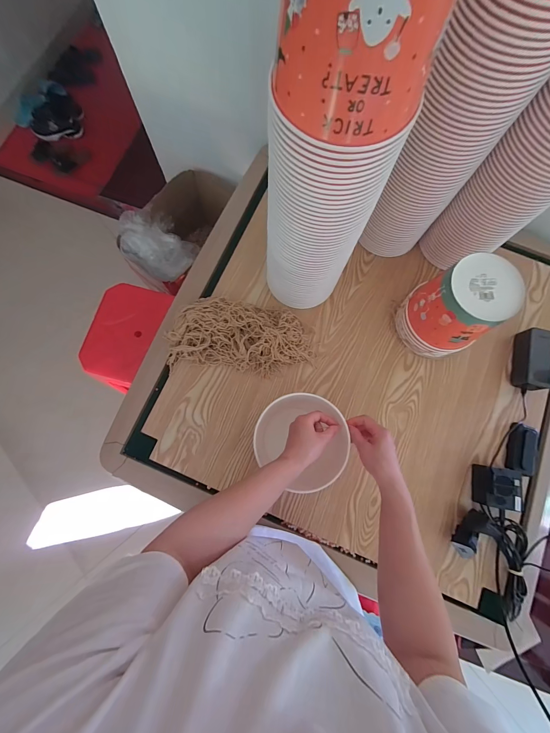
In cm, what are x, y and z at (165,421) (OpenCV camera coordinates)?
(-23.4, 11.8, 62.3)

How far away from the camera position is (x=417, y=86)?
268 millimetres

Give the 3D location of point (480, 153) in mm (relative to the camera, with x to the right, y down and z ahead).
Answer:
(335, -347, 474)

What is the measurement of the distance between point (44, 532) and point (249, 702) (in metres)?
1.64

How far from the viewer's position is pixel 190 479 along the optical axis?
0.60 m

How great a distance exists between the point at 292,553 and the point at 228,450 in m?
0.25

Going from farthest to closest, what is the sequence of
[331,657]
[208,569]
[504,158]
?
1. [504,158]
2. [208,569]
3. [331,657]

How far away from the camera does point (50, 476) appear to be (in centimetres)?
184.6

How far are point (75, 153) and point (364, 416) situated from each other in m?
2.10

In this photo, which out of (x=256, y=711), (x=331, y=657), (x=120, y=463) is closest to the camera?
(x=256, y=711)

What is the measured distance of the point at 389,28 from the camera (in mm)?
213

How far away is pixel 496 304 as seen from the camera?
1.682ft

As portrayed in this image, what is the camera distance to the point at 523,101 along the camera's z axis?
0.41m

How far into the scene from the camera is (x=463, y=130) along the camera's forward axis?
0.44 meters

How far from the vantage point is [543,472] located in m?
0.63

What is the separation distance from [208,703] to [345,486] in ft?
1.52

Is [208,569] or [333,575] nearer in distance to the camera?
[208,569]

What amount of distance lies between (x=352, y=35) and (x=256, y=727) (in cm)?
49.0

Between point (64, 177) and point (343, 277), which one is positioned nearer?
point (343, 277)

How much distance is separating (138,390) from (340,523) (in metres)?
0.52

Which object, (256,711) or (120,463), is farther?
(120,463)

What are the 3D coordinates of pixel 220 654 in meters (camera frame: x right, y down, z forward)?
(-0.040, 0.214, 0.216)

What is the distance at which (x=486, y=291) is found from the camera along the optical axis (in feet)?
1.69
